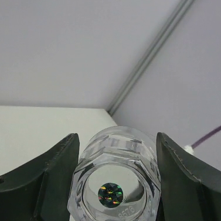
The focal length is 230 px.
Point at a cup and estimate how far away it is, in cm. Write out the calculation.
Location: (115, 194)
Edges: (72, 176), (160, 193)
Span in pixels = sqrt((160 - 72)^2 + (193 - 176)^2) = 90 px
Real span: about 4.7 cm
Distance = focal length * real span / span in pixels = 230 * 4.7 / 90 = 12.0 cm
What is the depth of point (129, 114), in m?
0.96
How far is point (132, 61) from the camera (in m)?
0.87
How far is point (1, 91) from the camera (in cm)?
61.8
